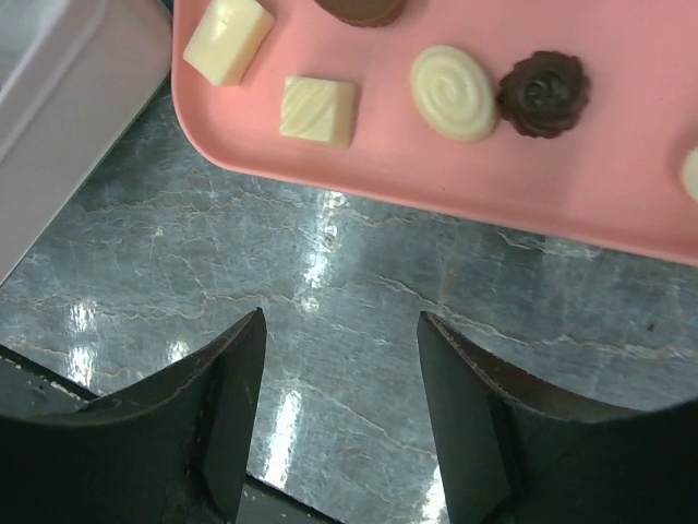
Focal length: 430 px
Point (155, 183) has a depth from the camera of 8.6 in.
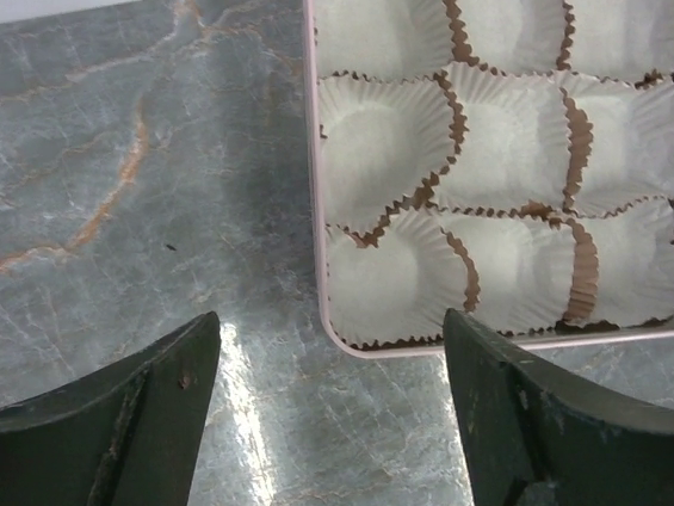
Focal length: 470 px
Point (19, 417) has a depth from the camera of 2.7 in.
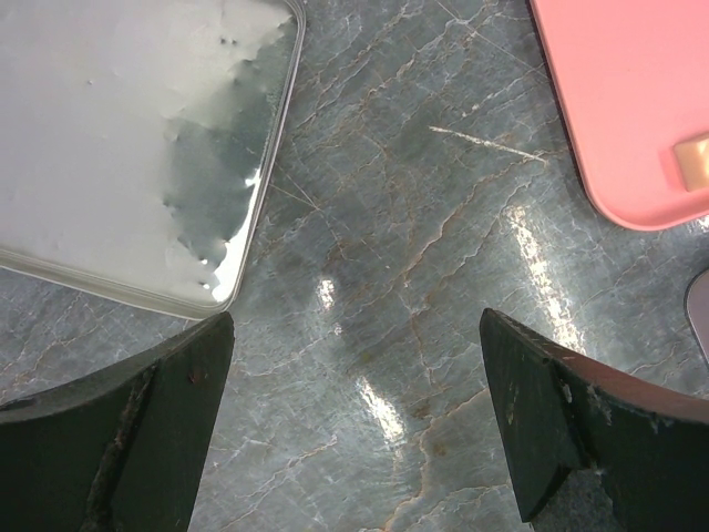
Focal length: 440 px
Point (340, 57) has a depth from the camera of 9.2 in.
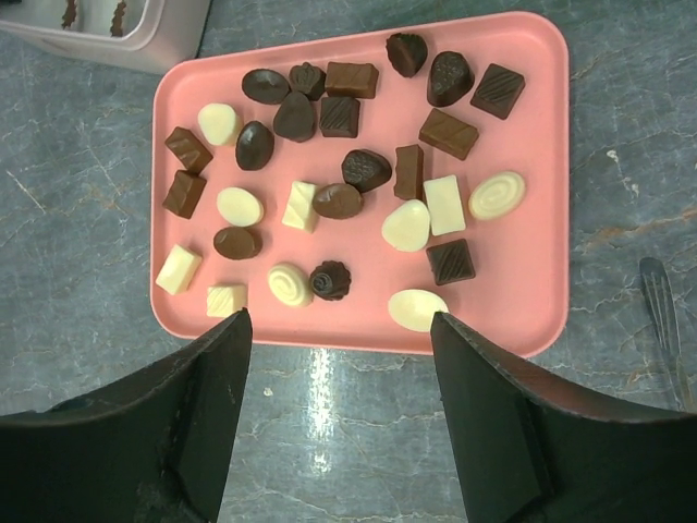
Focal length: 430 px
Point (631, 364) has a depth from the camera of 10.1 in.
